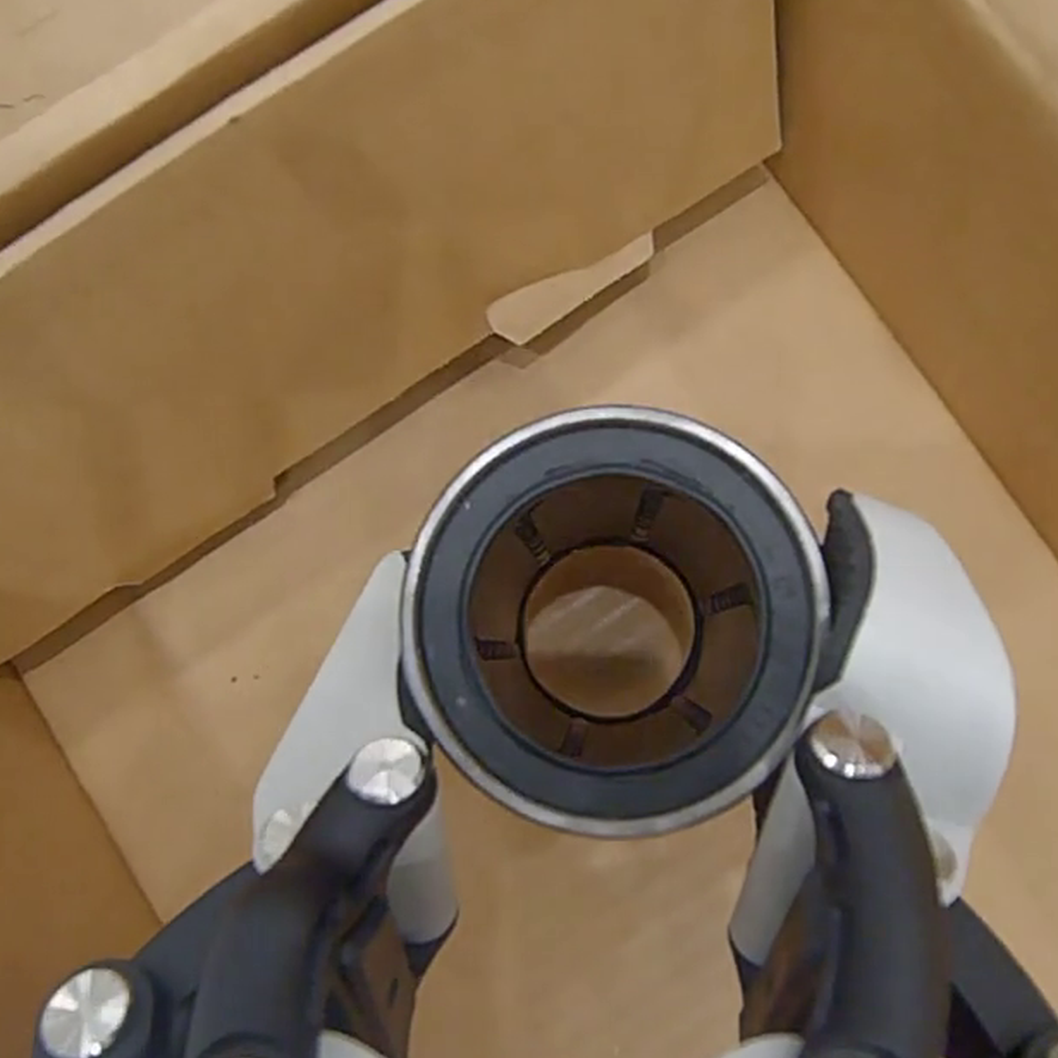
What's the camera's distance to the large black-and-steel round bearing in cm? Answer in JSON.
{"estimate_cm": 10.7}
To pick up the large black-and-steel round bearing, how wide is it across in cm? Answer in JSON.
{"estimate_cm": 5.0}
